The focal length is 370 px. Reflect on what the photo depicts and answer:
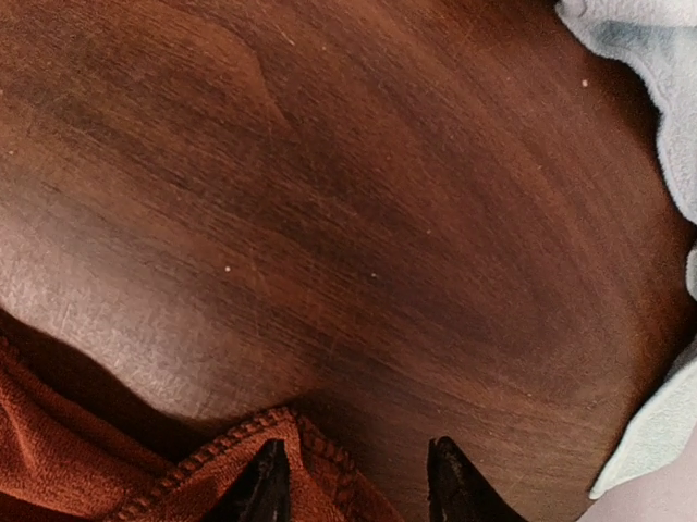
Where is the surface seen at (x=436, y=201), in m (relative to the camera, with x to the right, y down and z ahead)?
(0.022, -0.015, 0.097)

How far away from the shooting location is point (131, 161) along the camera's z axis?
7.8 cm

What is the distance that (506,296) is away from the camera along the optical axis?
0.110m

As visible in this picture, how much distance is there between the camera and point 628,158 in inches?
4.19

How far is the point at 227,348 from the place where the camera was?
3.80 inches

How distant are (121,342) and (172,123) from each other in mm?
62

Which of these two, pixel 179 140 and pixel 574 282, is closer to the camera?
pixel 179 140

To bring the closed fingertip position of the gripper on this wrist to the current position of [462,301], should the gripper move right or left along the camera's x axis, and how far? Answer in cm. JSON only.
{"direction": "right", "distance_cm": 3.1}

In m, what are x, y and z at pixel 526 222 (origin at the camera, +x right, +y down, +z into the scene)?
(0.053, -0.011, 0.104)

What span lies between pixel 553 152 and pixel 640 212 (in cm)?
5.6

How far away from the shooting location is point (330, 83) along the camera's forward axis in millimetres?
83

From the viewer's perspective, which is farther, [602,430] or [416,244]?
[602,430]

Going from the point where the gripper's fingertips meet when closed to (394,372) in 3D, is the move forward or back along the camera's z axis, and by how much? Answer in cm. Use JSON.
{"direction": "forward", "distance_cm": 1.7}

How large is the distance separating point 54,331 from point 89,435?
34 millimetres

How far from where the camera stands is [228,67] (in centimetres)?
7.7

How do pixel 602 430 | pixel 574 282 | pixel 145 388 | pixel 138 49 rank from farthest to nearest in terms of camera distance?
pixel 602 430, pixel 574 282, pixel 145 388, pixel 138 49

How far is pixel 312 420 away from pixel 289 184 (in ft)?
0.237

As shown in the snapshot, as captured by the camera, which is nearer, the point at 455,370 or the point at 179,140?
the point at 179,140

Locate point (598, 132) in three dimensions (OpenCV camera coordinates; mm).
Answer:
(83, -43, 101)

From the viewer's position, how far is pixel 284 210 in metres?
0.089

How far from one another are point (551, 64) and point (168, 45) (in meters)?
0.108

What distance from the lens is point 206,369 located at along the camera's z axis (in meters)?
0.097

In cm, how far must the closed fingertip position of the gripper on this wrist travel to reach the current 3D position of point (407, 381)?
2.9

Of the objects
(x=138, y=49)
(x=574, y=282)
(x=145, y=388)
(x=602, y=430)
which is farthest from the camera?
(x=602, y=430)

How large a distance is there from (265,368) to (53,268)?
0.225ft

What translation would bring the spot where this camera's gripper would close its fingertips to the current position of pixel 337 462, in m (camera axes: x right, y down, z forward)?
(-0.007, 0.006, 0.005)

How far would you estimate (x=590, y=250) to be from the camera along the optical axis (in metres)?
0.113
